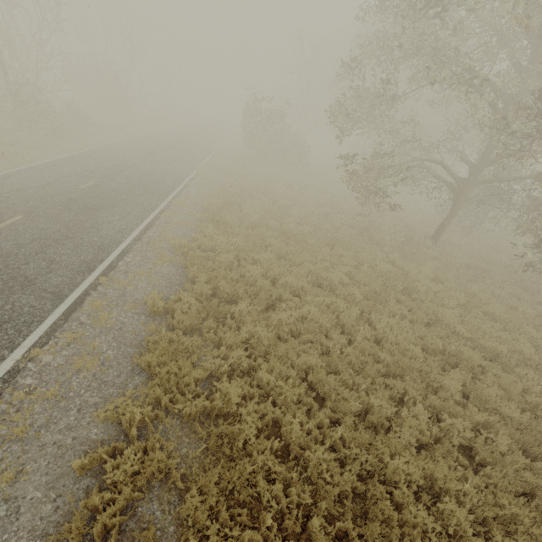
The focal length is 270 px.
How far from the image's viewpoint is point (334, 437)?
5.19 m

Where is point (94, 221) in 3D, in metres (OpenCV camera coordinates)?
(-6.56, -1.84, 10.07)

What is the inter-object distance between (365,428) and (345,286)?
16.5ft

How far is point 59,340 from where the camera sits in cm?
586

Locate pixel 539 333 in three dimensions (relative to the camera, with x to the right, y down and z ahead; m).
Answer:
(9.42, 2.18, 9.49)

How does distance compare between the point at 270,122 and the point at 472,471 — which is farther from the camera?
the point at 270,122

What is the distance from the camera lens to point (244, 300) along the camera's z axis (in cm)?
847

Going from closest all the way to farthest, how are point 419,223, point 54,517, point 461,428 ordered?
point 54,517, point 461,428, point 419,223

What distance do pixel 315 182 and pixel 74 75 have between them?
3249 centimetres

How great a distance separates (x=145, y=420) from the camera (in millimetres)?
4742

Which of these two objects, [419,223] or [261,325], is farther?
[419,223]

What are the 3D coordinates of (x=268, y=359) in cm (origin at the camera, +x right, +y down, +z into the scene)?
(-7, 211, 647)

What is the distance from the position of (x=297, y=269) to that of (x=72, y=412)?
24.0 ft

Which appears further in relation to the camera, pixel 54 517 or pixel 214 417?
pixel 214 417

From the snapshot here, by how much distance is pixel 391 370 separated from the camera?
698 centimetres

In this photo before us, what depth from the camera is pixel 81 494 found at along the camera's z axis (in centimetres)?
387

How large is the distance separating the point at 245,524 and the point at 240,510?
28cm

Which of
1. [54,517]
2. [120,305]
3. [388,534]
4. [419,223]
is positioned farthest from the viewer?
[419,223]

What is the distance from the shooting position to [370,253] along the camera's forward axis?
12.6 metres

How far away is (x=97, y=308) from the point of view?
678 centimetres

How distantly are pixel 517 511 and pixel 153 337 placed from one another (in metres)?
7.28

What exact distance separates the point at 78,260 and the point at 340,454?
8.44m
